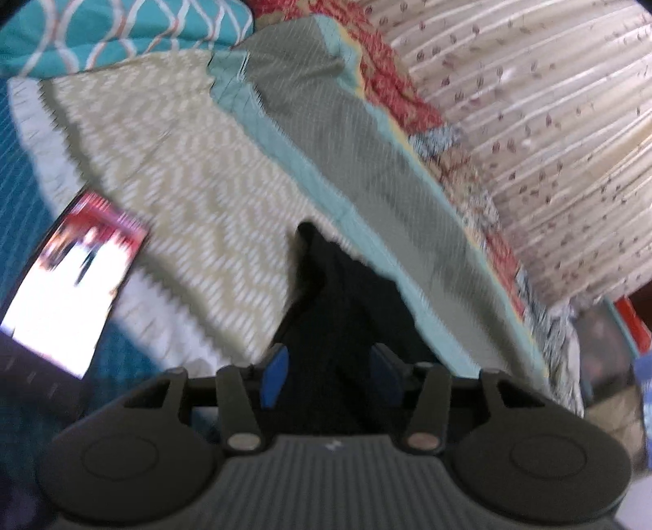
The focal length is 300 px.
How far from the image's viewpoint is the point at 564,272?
4.202 ft

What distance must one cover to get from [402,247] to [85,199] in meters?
0.513

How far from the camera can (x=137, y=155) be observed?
0.219 metres

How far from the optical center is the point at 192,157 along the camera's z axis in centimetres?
27.8

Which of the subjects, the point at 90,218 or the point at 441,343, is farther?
the point at 441,343

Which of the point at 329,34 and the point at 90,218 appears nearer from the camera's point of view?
the point at 90,218

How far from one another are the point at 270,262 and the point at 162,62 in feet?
1.050

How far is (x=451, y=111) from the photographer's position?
3.427ft

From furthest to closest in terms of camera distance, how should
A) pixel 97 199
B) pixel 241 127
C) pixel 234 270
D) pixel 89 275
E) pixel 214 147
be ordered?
1. pixel 241 127
2. pixel 214 147
3. pixel 234 270
4. pixel 97 199
5. pixel 89 275

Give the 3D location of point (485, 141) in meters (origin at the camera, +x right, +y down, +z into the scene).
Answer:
(0.647, -0.591, 1.080)

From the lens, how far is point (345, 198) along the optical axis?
498 mm

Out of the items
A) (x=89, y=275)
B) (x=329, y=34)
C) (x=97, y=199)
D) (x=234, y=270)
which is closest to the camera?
(x=89, y=275)

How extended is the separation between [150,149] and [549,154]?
4.727ft

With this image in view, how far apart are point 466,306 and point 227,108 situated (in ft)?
2.061

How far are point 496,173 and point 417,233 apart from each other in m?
0.862

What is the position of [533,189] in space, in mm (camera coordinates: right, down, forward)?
(915, -416, 1129)

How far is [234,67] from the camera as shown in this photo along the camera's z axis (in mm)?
403

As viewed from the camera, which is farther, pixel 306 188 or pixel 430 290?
pixel 430 290

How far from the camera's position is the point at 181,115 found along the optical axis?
0.961 feet

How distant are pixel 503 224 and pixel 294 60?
47.53 inches

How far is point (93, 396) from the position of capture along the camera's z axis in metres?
0.123

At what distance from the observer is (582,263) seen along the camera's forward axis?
47.38 inches

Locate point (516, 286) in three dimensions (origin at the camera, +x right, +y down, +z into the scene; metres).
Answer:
(0.701, 0.024, 1.011)
